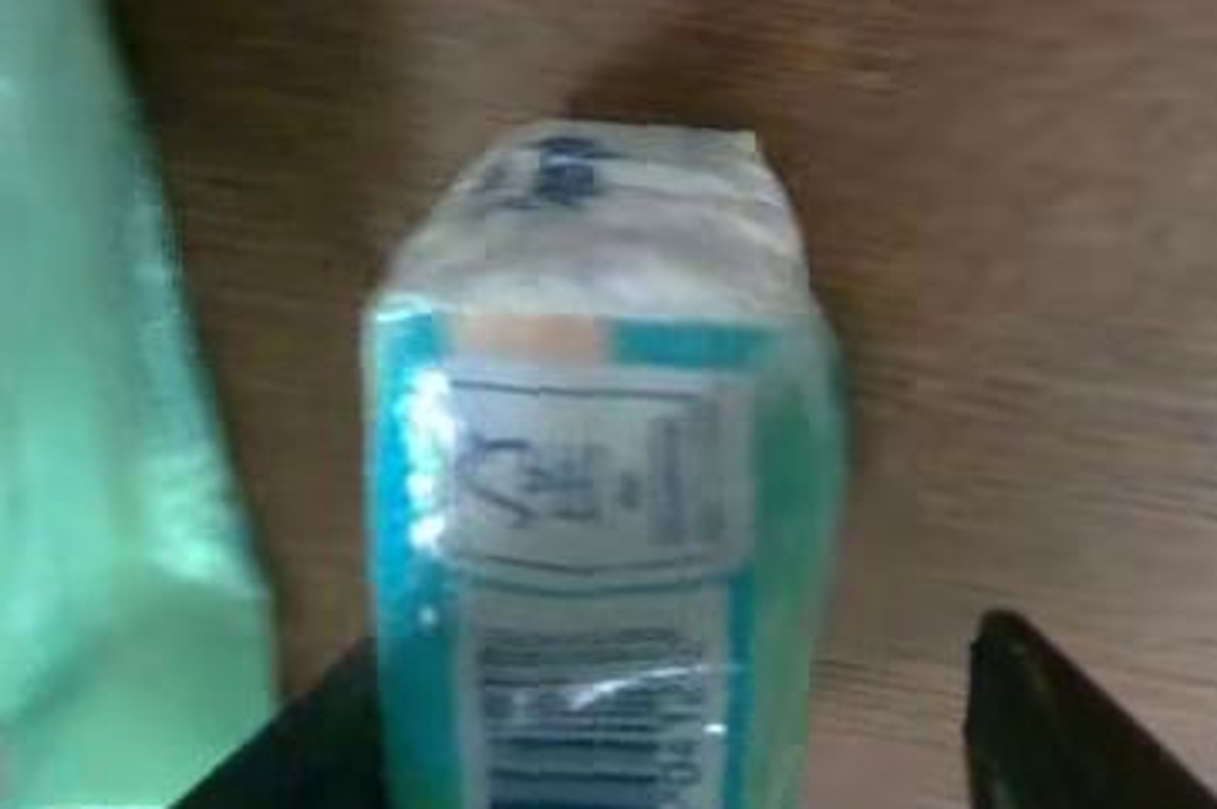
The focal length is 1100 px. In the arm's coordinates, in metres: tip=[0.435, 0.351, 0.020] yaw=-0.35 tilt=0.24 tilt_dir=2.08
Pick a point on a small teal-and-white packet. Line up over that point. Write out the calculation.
Small teal-and-white packet: at (601, 476)
Where the gripper would land: (689, 671)
Error right in the picture ~ -0.001 m
Error up in the picture ~ 0.029 m
Picture right, in the arm's axes = (cos(yaw), sin(yaw)) = (cos(-0.35), sin(-0.35)) = (0.939, -0.343)
Picture up, in the arm's axes = (-sin(yaw), cos(yaw)) = (0.343, 0.939)
Move = error right * picture right + error up * picture up = -0.001 * (0.939, -0.343) + 0.029 * (0.343, 0.939) = (0.009, 0.028) m
New position = tip + move = (0.435, 0.351) + (0.009, 0.028) = (0.444, 0.379) m
Length of the move = sqrt(0.009**2 + 0.028**2) = 0.029 m
Already lined up (within 0.02 m)? 0.029 >= 0.02, so no
